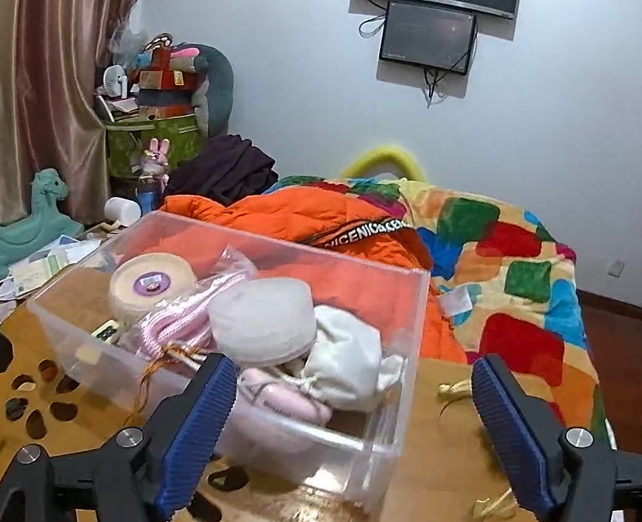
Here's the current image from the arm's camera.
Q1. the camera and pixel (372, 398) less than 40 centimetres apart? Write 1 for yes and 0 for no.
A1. 1

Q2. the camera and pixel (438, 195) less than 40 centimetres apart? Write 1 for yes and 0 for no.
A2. 0

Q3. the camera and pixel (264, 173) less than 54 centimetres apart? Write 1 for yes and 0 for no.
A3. 0

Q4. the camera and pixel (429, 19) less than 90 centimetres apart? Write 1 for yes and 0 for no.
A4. 0

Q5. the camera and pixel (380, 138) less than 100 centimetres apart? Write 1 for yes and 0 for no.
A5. 0

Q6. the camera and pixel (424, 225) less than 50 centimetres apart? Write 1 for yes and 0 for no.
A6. 0

